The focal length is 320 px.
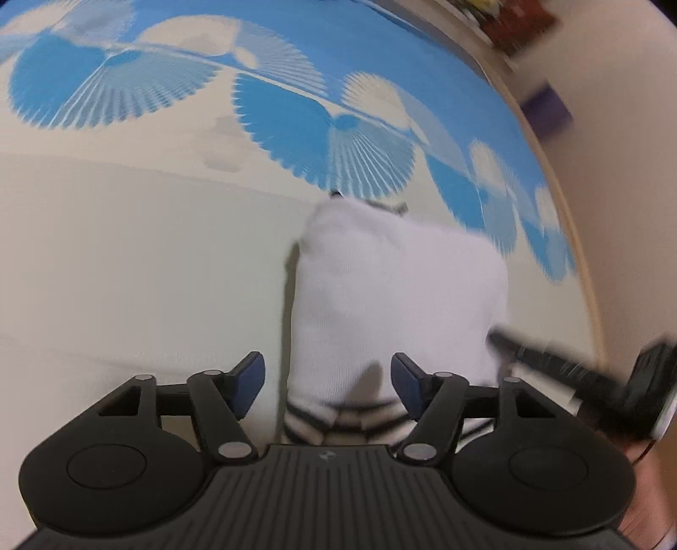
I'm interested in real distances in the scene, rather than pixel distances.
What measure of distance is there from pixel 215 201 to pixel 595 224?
4.378ft

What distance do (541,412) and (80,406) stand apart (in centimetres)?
25.0

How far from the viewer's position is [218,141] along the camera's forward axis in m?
0.300

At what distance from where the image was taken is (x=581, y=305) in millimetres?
747

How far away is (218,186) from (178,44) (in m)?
0.277

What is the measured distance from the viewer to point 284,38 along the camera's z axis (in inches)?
17.48

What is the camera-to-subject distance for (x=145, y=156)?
0.249 meters

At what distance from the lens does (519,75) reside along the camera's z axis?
103.6 cm

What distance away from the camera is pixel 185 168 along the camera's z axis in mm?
269

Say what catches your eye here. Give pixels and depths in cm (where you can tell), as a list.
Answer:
- white garment [398, 288]
- bedspread [127, 262]: 20.5 cm

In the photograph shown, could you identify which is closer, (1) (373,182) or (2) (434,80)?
(1) (373,182)

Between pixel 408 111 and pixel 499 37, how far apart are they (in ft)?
3.452

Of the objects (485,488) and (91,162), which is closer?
(485,488)

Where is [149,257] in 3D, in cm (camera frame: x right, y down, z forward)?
(-13.9, -1.9, 21.6)

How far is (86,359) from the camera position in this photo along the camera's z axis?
16.7cm

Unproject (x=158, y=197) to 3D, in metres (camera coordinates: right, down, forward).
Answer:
(-0.149, -0.074, 0.240)

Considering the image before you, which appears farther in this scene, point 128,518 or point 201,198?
point 201,198

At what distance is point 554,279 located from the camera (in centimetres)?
66.4
